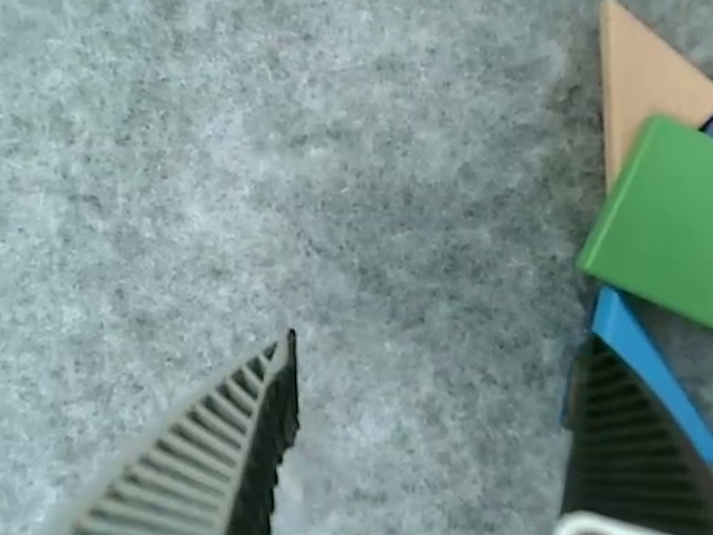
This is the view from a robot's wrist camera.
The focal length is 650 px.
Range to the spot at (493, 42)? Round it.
Around 15 centimetres.

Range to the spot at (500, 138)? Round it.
Around 15 centimetres.

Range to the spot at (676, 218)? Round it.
Around 13 centimetres.

